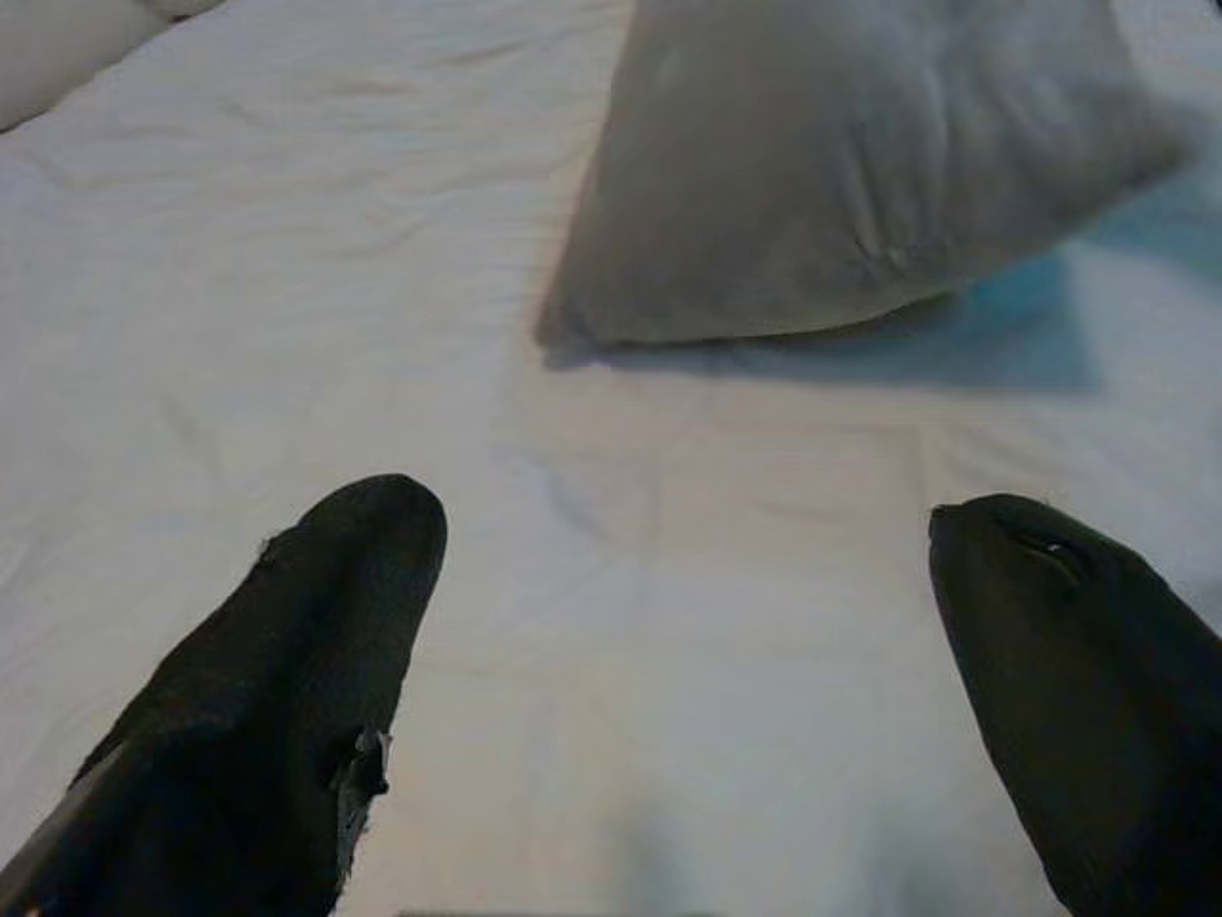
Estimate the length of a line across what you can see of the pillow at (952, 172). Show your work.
True size ≈ 23.5 cm
Endpoints: (589, 172), (1165, 172)
Apparent size = 1165 - 589 = 576 px
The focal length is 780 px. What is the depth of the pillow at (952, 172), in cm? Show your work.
Depth = focal length * true size / apparent size = 780 * 23.5 / 576 = 31.8 cm
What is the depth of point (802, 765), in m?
0.277
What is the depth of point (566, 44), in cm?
63.4
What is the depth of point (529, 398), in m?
0.405
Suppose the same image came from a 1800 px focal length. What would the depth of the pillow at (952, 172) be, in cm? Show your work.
Depth = focal length * true size / apparent size = 1800 * 23.5 / 576 = 73.4 cm
